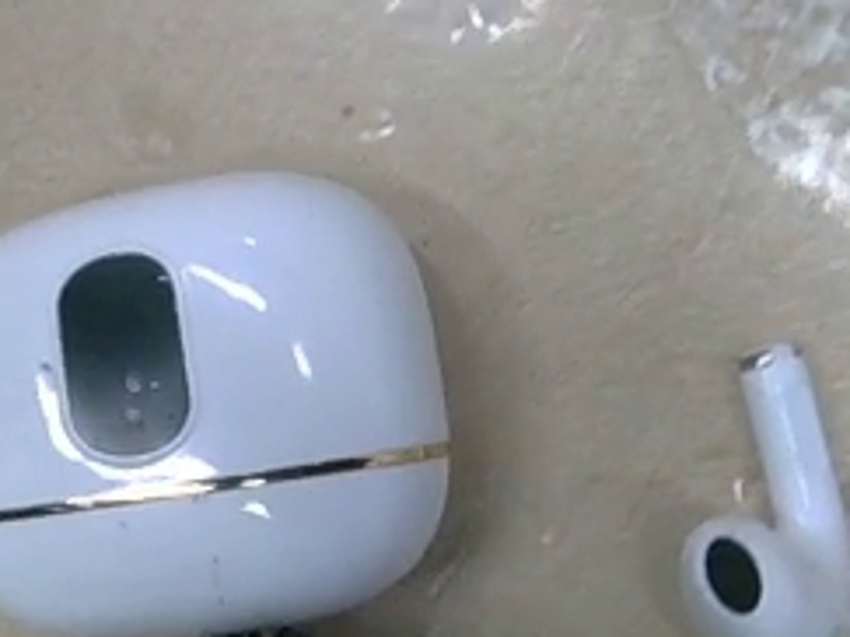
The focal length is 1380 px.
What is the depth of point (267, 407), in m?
0.125
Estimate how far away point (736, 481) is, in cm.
13.7
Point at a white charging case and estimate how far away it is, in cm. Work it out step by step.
Pixel: (180, 383)
Endpoints: (151, 191), (219, 630)
Span in the image = √((219 - 151)² + (630 - 191)²) = 444 px
Real span ≈ 4.2 cm
Distance = focal length × real span / span in the image = 1380 × 4.2 / 444 = 13.1 cm
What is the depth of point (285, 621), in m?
0.134
